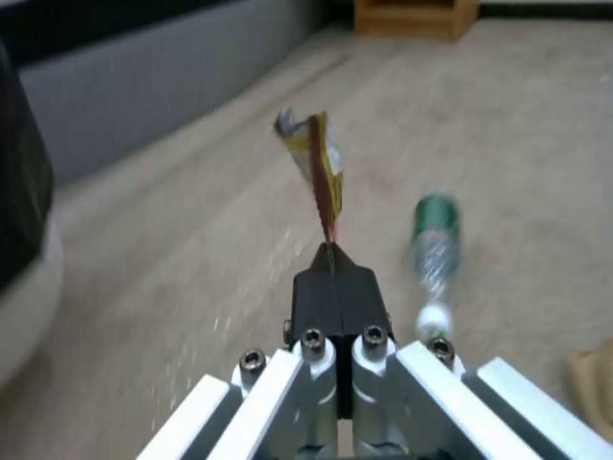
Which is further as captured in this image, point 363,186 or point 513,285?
point 363,186

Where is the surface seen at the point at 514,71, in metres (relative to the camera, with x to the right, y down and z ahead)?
(0.578, -0.323, 0.862)

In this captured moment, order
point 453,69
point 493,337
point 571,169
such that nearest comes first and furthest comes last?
point 493,337 < point 571,169 < point 453,69

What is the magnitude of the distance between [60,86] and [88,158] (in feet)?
0.393

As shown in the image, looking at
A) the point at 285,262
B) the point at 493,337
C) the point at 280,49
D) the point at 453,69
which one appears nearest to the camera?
the point at 493,337

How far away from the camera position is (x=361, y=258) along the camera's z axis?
1.427 feet

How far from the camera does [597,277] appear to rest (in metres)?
0.374

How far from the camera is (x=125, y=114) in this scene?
70.4 cm

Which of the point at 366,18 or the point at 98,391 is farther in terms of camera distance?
the point at 366,18

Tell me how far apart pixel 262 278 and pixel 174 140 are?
0.481 metres

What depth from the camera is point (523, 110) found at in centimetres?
69.1

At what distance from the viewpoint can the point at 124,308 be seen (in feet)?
1.360

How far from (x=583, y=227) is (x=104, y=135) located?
0.880 metres

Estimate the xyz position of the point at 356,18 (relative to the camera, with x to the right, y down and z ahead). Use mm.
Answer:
(208, -639, 1280)

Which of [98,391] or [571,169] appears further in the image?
[571,169]

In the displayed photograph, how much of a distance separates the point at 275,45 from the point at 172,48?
0.422 metres

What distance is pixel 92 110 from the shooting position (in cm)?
65.4

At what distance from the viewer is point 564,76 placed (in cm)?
80.0

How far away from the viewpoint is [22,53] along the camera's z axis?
21.61 inches

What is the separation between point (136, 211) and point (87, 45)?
0.935 feet

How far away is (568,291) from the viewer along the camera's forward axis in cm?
36.4

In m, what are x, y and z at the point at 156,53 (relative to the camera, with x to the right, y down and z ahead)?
(-0.343, -0.298, 0.716)

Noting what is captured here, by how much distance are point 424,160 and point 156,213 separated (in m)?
0.496
